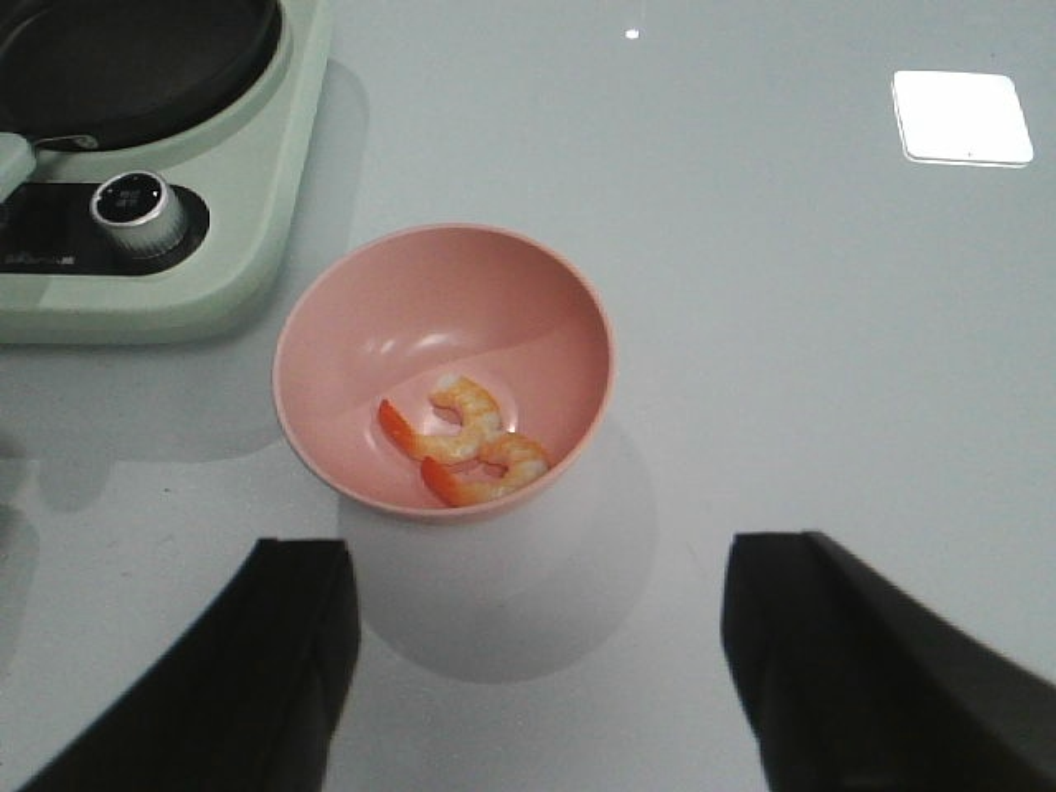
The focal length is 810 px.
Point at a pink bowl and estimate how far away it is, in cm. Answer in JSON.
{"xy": [426, 304], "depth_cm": 36.9}
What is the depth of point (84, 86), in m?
0.407
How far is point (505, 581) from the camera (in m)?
0.337
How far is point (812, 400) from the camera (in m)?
0.375
